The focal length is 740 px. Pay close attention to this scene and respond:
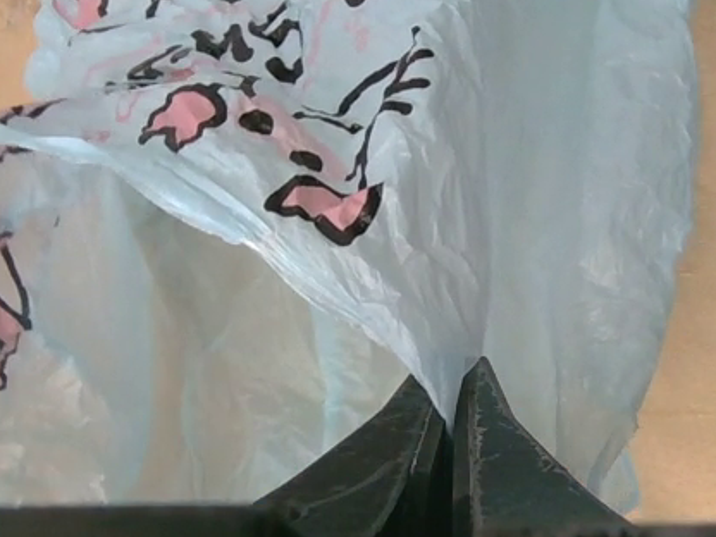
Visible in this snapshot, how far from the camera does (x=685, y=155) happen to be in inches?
8.67

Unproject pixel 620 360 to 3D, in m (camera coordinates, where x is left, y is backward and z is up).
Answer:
(-0.073, -0.197, -0.026)

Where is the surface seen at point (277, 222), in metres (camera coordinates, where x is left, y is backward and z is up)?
(0.014, -0.141, 0.008)

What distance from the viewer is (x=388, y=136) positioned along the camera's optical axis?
5.58 inches

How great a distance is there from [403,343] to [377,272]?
14 millimetres

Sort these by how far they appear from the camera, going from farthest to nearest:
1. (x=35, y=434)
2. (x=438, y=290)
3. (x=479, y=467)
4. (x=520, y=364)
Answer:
(x=35, y=434) → (x=520, y=364) → (x=438, y=290) → (x=479, y=467)

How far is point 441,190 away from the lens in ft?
0.46

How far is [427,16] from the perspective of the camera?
0.15 m

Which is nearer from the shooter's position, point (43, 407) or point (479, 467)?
point (479, 467)

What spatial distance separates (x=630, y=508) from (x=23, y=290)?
214 mm

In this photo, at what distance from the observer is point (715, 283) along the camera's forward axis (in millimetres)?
247

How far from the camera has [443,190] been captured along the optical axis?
0.14m

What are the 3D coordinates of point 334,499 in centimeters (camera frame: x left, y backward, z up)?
(0.2, -7.9, -2.4)

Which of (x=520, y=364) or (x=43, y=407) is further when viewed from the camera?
(x=43, y=407)

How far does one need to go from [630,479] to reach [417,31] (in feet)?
0.62

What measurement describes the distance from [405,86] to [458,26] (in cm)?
1.8

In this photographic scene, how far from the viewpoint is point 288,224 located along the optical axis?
14.0cm

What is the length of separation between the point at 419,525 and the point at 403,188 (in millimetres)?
71

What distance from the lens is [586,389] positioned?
19.2 cm

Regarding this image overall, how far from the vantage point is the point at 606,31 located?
0.22m

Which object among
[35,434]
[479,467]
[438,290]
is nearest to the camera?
[479,467]

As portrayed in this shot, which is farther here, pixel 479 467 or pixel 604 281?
pixel 604 281

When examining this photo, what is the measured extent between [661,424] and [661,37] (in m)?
0.14
